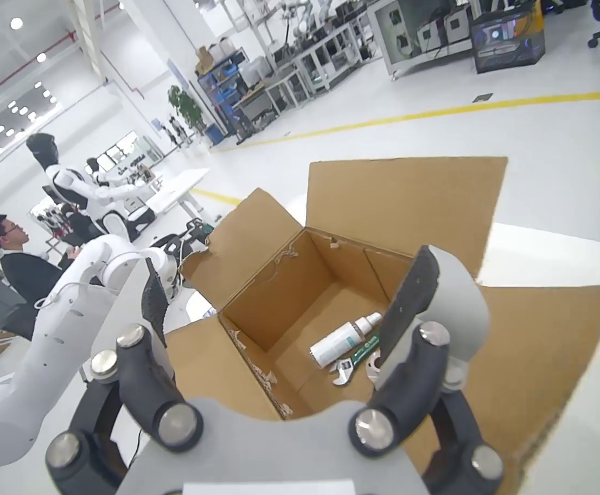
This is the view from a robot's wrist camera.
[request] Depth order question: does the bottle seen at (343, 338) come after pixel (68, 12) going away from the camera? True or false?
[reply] false
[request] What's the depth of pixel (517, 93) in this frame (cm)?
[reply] About 185.6 cm from the camera.
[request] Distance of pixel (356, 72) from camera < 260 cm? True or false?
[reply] false
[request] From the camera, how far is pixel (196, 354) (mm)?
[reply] Its depth is about 377 mm.
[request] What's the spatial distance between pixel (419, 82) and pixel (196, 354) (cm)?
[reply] approx 356.9 cm
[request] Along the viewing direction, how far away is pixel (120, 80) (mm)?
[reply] Approximately 6300 mm.
